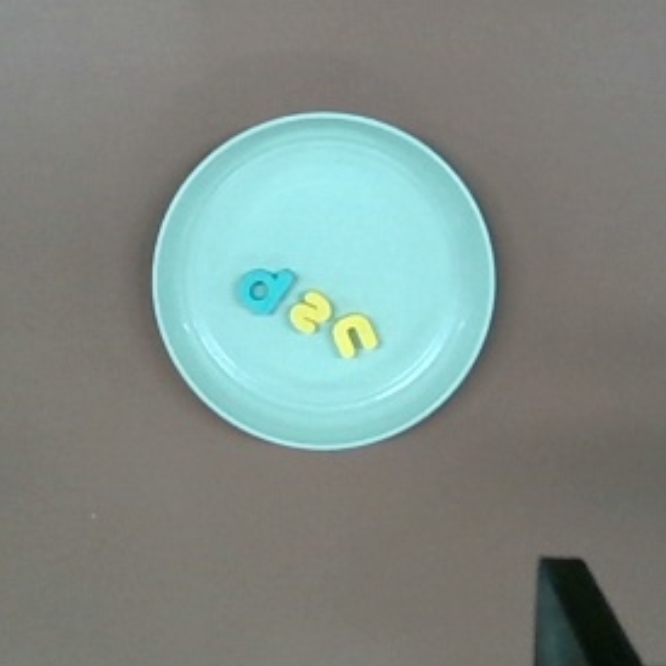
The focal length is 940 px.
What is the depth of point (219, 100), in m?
0.556
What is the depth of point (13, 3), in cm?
55.0
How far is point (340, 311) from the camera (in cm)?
56.5
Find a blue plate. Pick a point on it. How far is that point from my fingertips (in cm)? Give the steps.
Where the fingertips would meet: at (268, 577), depth ≈ 16.4 cm
Blue plate: at (337, 202), depth ≈ 55.5 cm
Ahead = object depth − fingertip depth = 55.5 − 16.4 = 39.1 cm
Right of the fingertips ≈ 1.5 cm
Down from the fingertips ≈ -8.0 cm
Total distance = √(ahead² + right² + down²) = √(39.1² + 1.5² + (-8.0)²) = 39.9 cm
